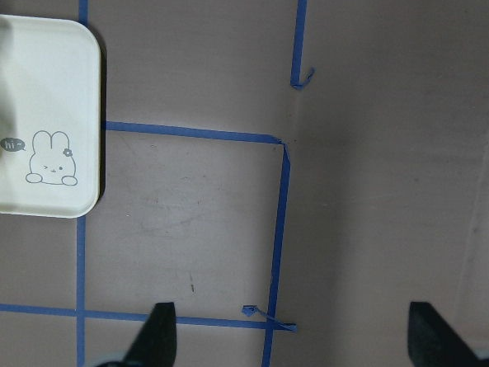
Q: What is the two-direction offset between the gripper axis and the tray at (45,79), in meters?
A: left 0.263 m, then up 0.131 m
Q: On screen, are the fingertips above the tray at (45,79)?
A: no
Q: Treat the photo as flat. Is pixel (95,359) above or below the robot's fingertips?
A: below
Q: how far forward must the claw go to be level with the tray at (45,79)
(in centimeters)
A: about 28.5 cm
